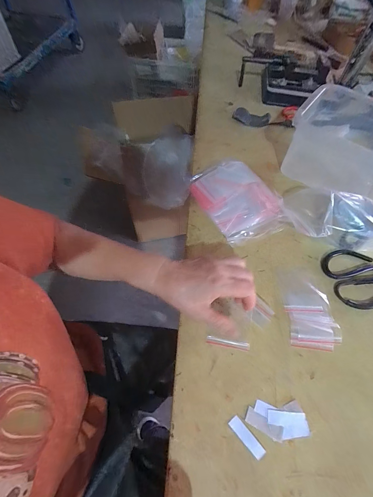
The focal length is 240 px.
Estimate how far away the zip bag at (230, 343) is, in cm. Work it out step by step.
Opposite edges: (206, 339), (249, 347)
Physical size: about 6.2 cm
Size in pixels = sqrt((249 - 206)^2 + (347 - 339)^2) = 44 px
Distance = focal length * physical size / size in pixels = 240 * 6.2 / 44 = 33.8 cm
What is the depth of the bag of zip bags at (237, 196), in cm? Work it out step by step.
Opposite edges: (213, 167), (267, 233)
Physical size: about 16.2 cm
Size in pixels = sqrt((267 - 213)^2 + (233 - 167)^2) = 85 px
Distance = focal length * physical size / size in pixels = 240 * 16.2 / 85 = 45.7 cm
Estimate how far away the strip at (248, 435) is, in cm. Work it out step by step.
Opposite edges: (231, 419), (263, 457)
Physical size: about 6.0 cm
Size in pixels = sqrt((263 - 231)^2 + (457 - 419)^2) = 50 px
Distance = focal length * physical size / size in pixels = 240 * 6.0 / 50 = 28.8 cm
